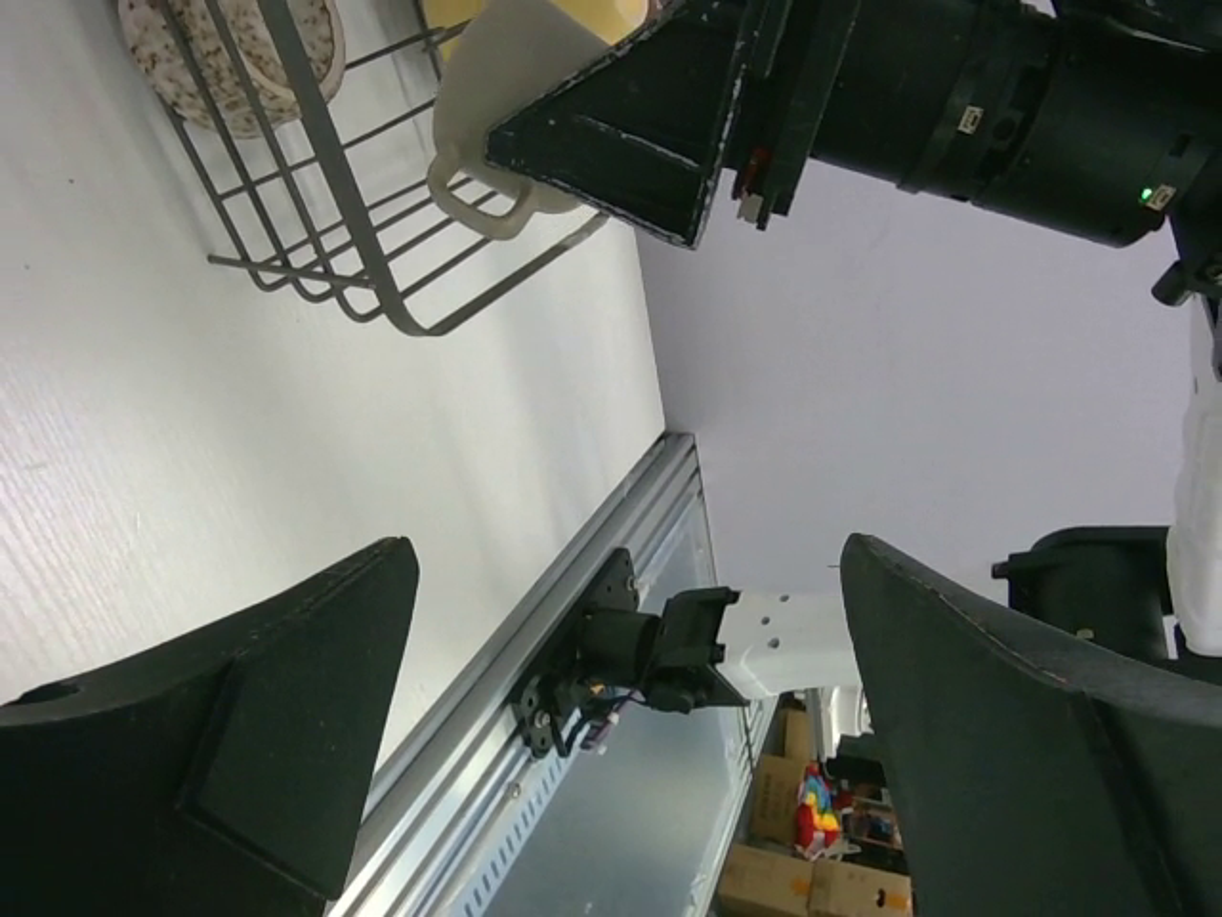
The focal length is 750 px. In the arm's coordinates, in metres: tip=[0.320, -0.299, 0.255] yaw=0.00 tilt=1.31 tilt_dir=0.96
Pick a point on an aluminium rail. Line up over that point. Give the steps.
Aluminium rail: pixel (529, 625)
Spot straight below the gripper: (5, 529)
Error right in the picture ~ 0.348 m
Error up in the picture ~ -0.090 m
Picture right, in the arm's axes = (cos(yaw), sin(yaw)) = (cos(0.00), sin(0.00)) = (1.000, 0.000)
Picture up, in the arm's axes = (-sin(yaw), cos(yaw)) = (0.000, 1.000)
Move = error right * picture right + error up * picture up = 0.348 * (1.000, 0.000) + (-0.090) * (0.000, 1.000) = (0.348, -0.090) m
New position = tip + move = (0.320, -0.299) + (0.348, -0.090) = (0.668, -0.389) m
Length of the move = sqrt(0.348**2 + (-0.090)**2) = 0.359 m
Lined up already (within 0.02 m)? 0.359 >= 0.02, so no
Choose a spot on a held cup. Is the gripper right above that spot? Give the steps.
Held cup: pixel (501, 117)
Spot straight below the gripper: (5, 529)
Error right in the picture ~ 0.062 m
Error up in the picture ~ 0.135 m
Picture right, in the arm's axes = (cos(yaw), sin(yaw)) = (cos(0.00), sin(0.00)) = (1.000, 0.000)
Picture up, in the arm's axes = (-sin(yaw), cos(yaw)) = (0.000, 1.000)
Move = error right * picture right + error up * picture up = 0.062 * (1.000, 0.000) + 0.135 * (0.000, 1.000) = (0.062, 0.135) m
New position = tip + move = (0.320, -0.299) + (0.062, 0.135) = (0.382, -0.164) m
Length of the move = sqrt(0.062**2 + 0.135**2) = 0.149 m
Lined up (within 0.02 m)? 0.149 >= 0.02, so no
